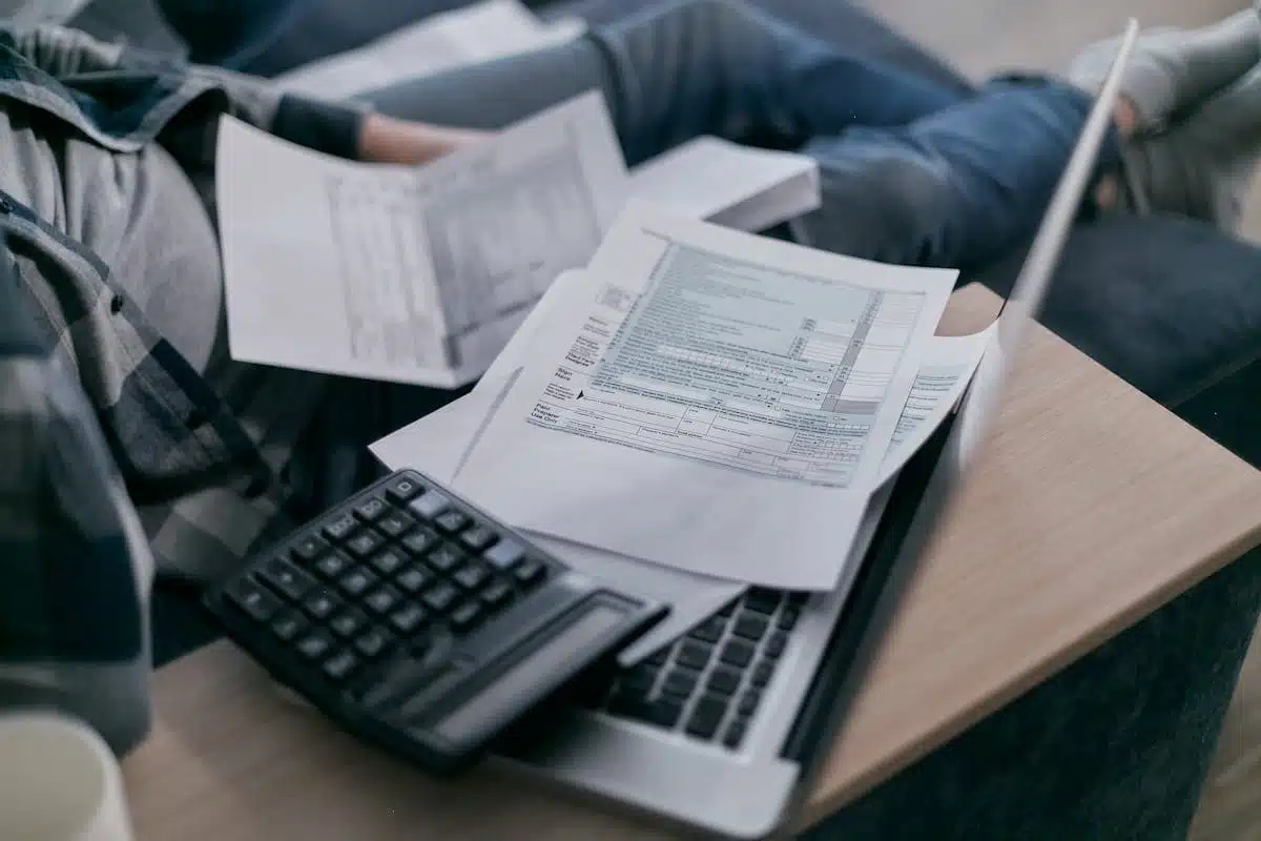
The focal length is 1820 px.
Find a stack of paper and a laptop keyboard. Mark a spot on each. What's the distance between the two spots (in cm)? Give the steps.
Stack of paper: at (700, 411), depth ≈ 95.6 cm
Laptop keyboard: at (711, 671), depth ≈ 82.8 cm
Difference across the image ≈ 11.9 cm
Depth difference = 95.6 - 82.8 = 12.8 cm
Straight-line distance = √(difference across the image² + depth difference²) = √(11.9² + 12.8²) = 17.5 cm
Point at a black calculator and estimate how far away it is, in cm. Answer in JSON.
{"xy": [421, 621], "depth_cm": 82.7}
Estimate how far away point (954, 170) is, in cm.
133.0
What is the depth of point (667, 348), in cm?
99.8
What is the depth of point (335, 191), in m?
1.205
